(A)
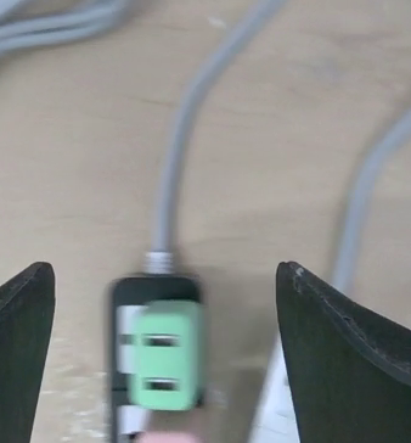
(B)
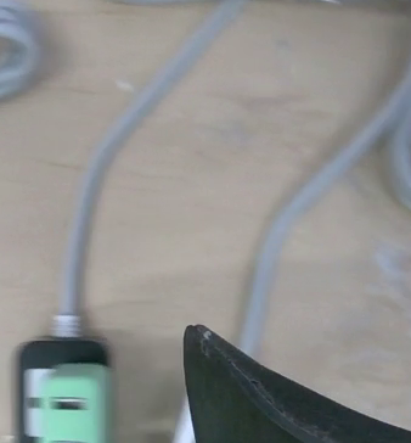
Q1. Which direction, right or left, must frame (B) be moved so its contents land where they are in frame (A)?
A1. Right.

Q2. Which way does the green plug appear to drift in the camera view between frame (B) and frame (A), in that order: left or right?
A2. Right.

